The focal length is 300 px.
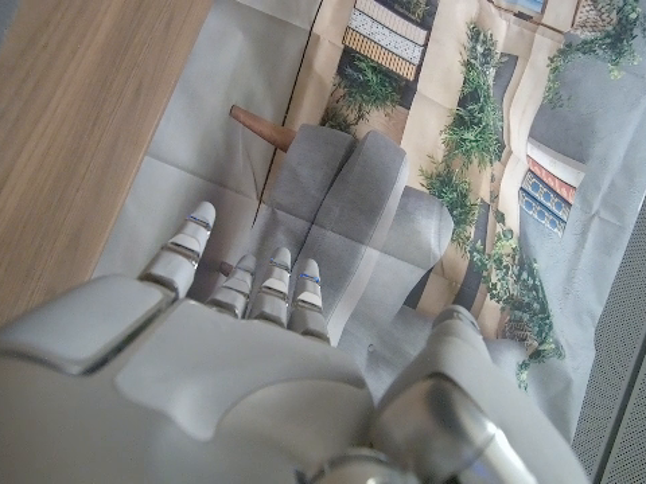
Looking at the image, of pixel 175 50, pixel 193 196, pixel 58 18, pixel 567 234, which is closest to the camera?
pixel 58 18

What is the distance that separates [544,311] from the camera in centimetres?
53.2

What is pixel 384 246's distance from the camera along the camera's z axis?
0.485 metres

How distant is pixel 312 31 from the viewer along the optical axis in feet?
1.480

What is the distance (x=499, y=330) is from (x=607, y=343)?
879 millimetres

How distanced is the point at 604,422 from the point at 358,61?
1378 mm

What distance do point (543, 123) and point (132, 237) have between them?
743mm

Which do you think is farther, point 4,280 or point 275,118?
point 275,118

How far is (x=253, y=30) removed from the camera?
452 mm

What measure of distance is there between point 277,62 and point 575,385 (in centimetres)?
75.2

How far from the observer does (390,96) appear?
0.476m

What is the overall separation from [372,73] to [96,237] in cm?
44.2

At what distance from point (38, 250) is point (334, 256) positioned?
35.4cm

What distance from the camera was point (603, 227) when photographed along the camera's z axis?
622 millimetres

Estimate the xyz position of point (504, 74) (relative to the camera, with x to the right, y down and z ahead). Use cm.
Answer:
(34.0, -29.0, 57.5)

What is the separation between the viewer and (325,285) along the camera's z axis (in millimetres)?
490

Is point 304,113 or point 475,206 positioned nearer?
point 304,113

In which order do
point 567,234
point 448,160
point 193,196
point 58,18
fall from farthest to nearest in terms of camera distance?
point 567,234 → point 448,160 → point 193,196 → point 58,18

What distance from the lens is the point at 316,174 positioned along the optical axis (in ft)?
1.552

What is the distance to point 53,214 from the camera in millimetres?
280

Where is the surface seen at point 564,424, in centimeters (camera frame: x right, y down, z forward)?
(47.1, 32.9, 57.7)

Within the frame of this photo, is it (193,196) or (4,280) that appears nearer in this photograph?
(4,280)

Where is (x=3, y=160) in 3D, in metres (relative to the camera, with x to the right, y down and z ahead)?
(-0.222, -0.052, 0.207)
